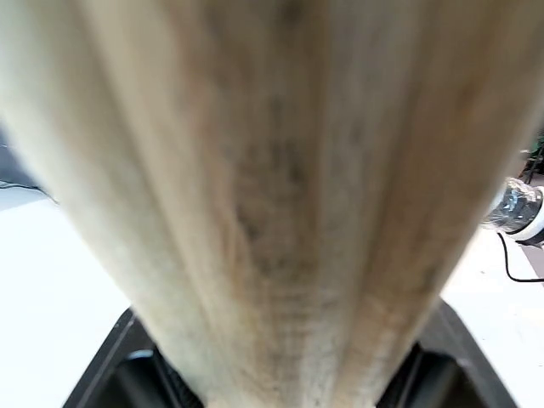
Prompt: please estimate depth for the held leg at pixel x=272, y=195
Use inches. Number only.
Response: 1.7

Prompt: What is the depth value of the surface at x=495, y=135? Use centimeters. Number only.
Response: 4.2

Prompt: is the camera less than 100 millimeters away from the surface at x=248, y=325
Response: Yes.

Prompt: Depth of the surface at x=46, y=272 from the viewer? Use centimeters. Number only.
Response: 38.4

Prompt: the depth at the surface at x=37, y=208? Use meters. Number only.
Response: 0.583

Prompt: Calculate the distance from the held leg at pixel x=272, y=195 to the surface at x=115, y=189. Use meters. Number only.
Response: 0.028

